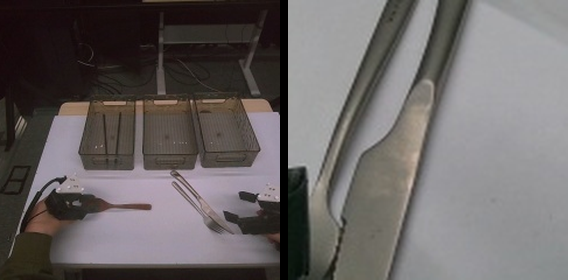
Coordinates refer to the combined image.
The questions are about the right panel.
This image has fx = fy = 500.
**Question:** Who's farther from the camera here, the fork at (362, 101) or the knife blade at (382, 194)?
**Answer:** The fork lies farther out.

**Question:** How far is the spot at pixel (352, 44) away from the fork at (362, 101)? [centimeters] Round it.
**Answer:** I get 4 centimeters.

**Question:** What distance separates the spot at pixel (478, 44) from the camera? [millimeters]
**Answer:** That's 205 millimeters.

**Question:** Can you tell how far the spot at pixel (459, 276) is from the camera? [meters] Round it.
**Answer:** 0.14 meters, roughly.

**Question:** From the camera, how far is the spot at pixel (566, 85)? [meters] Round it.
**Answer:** Estimated at 0.18 meters.

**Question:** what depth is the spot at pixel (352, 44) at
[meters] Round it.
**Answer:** It's about 0.21 meters away.

